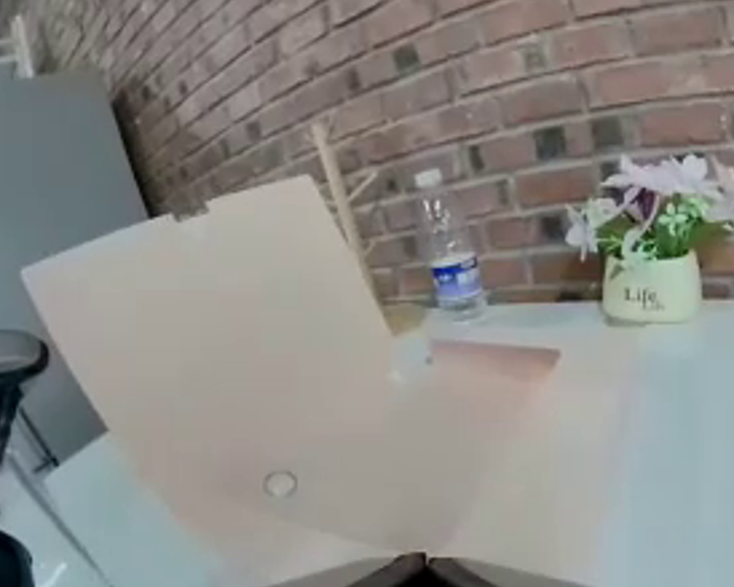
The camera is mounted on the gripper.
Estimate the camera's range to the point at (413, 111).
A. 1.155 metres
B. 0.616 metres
B
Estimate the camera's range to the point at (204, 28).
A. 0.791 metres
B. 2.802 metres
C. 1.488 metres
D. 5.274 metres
A
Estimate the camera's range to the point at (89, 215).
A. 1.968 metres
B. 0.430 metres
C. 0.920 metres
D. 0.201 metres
C
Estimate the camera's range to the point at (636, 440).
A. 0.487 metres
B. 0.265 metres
B
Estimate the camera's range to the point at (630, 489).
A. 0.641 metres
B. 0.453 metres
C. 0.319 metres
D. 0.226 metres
D
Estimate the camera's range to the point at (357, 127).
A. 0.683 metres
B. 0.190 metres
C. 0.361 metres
A
